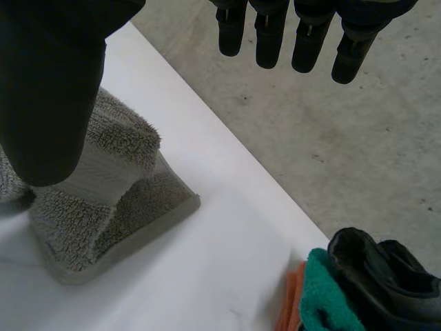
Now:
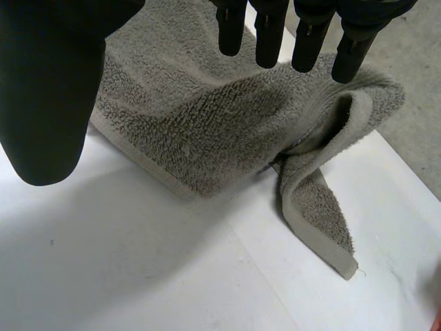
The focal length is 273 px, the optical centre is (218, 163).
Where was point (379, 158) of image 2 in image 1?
[235, 181]
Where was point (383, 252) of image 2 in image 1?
[224, 292]
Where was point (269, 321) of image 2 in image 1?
out of view
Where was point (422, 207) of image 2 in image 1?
[272, 222]
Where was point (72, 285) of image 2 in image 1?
out of view
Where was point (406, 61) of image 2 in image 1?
[256, 83]
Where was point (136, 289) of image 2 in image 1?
out of view
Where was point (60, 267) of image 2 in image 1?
out of view
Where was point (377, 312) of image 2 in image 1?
out of view
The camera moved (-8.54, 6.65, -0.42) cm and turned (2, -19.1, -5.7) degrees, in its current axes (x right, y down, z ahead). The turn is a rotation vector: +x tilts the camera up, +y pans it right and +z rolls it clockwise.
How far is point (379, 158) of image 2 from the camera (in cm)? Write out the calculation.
In image 1: (235, 181)
Lens distortion: small
Without the rotation = (235, 181) rotated by (-2, 19.1, 5.7) degrees = (329, 199)
Shift in x = 329 − 379 = -50 px
Pixels from centre = 329 − 218 = 111 px
Depth = (focal length × move right − pixels from centre × move ahead) / shift = (273 × (-8.54) − 111 × (-0.42)) / (-50) = (-2331.42 − (-46.62)) / (-50) = -2284.8 / (-50) = 45.7 cm
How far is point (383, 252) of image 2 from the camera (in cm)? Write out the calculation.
In image 1: (224, 292)
Lens distortion: small
Without the rotation = (224, 292) rotated by (-2, 19.1, 5.7) degrees = (305, 317)
Shift in x = 305 − 383 = -78 px
Pixels from centre = 305 − 218 = 87 px
Depth = (focal length × move right − pixels from centre × move ahead) / shift = (273 × (-8.54) − 87 × (-0.42)) / (-78) = (-2331.42 − (-36.54)) / (-78) = -2294.88 / (-78) = 29.4 cm
